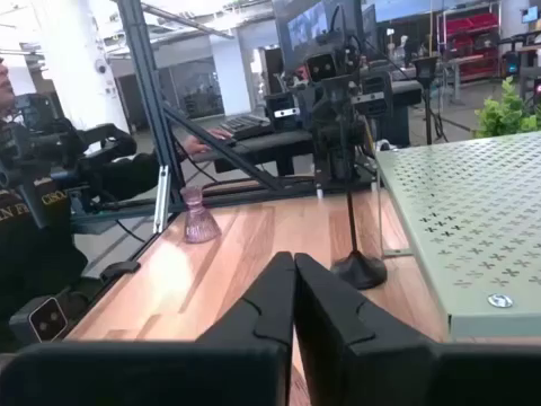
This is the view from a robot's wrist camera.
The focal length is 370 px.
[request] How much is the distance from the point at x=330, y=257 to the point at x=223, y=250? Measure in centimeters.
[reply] 17.6
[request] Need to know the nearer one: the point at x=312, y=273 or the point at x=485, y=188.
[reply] point at x=312, y=273
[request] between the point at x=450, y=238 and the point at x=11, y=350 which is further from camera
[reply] point at x=11, y=350
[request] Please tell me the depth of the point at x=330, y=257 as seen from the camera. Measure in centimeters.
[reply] 50.9
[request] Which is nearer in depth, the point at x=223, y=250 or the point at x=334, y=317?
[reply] point at x=334, y=317
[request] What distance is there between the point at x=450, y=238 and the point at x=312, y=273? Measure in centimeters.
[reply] 17.7
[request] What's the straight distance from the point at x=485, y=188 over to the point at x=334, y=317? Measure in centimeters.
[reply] 27.7
